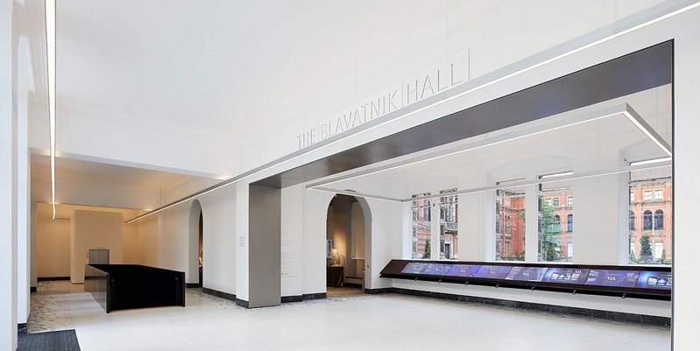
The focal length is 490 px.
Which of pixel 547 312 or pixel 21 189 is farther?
pixel 547 312

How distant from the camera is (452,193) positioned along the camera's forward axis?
9555mm

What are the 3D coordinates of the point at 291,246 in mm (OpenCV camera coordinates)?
(-1309, 1582, 10867)

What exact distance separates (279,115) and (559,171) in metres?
5.65

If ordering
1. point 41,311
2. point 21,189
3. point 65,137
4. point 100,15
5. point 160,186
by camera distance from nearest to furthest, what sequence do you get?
point 100,15, point 21,189, point 65,137, point 41,311, point 160,186

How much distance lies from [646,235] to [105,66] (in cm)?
890

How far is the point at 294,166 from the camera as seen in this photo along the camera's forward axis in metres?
8.12

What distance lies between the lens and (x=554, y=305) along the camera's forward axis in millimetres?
9180

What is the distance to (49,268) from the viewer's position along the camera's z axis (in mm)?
19750

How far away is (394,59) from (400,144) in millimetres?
1066

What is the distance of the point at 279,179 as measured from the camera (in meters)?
9.23

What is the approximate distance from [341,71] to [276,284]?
5427mm

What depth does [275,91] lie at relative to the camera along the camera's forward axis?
23.5ft

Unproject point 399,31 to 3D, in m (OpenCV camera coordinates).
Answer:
(0.52, -1.51, 5.12)

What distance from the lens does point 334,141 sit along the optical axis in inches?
242

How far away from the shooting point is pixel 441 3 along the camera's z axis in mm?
4512

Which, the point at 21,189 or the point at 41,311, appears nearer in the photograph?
the point at 21,189

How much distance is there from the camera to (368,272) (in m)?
12.7

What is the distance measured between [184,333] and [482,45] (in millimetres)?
5670

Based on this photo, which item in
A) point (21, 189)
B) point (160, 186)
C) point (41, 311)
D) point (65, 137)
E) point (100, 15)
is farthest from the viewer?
point (160, 186)

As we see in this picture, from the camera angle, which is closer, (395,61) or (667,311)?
(395,61)

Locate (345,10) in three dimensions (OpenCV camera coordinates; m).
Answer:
(-0.04, -1.60, 4.72)

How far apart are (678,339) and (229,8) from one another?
4415mm
